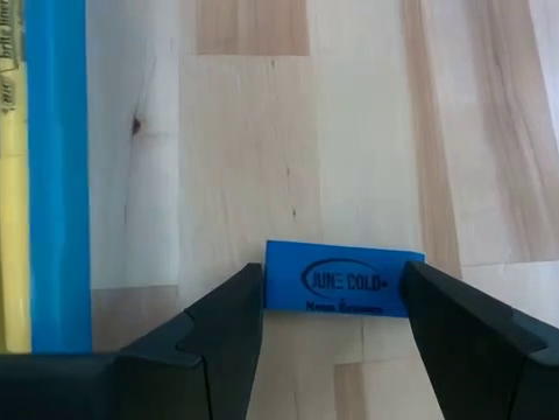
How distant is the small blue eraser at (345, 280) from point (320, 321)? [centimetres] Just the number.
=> 1.4
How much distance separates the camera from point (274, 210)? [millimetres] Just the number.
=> 114
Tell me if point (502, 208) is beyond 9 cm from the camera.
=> yes
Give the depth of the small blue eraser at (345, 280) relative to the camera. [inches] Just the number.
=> 4.2
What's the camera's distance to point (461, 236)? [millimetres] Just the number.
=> 116
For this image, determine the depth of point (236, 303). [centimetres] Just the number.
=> 7.7
